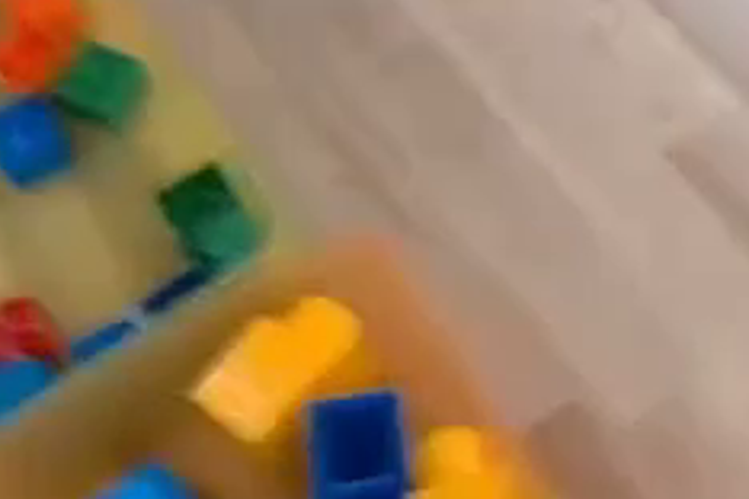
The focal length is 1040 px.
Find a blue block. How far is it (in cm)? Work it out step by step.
Location: (27, 132)
Edge pixels: (9, 102), (47, 177)
Apparent span = √((47 - 9)² + (177 - 102)²) = 84 px
True span ≈ 3.7 cm
Depth = focal length × true span / apparent span = 1040 × 3.7 / 84 = 45.8 cm
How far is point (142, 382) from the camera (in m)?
0.431
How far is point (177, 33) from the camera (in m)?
0.504
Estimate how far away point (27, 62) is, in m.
0.476
